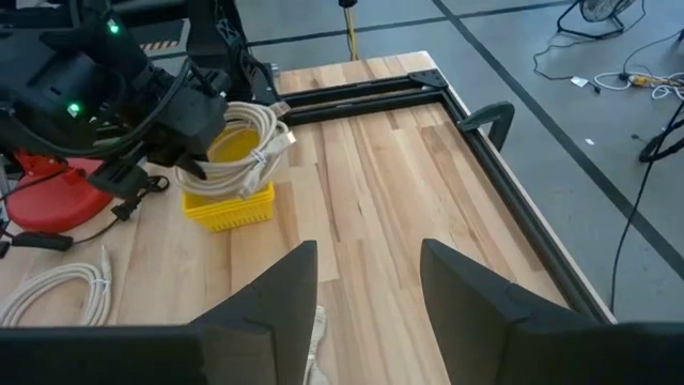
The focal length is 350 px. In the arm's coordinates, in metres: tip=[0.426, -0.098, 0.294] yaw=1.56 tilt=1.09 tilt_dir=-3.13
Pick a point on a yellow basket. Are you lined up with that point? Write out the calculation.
Yellow basket: pixel (230, 203)
Going straight down, the gripper lands: below the image
Error right in the image ≈ -0.160 m
Error up in the image ≈ 0.223 m
Image right, in the arm's axes = (cos(yaw), sin(yaw)) = (cos(1.56), sin(1.56)) = (0.011, 1.000)
Image up, in the arm's axes = (-sin(yaw), cos(yaw)) = (-1.000, 0.011)
Move = error right × image right + error up × image up = -0.160 × (0.011, 1.000) + 0.223 × (-1.000, 0.011) = (-0.225, -0.158) m
New position = tip + move = (0.426, -0.098) + (-0.225, -0.158) = (0.201, -0.256) m
Distance to move = √((-0.225)² + (-0.158)²) = 0.275 m
Lined up (within 0.02 m)? 0.275 ≥ 0.02, so no
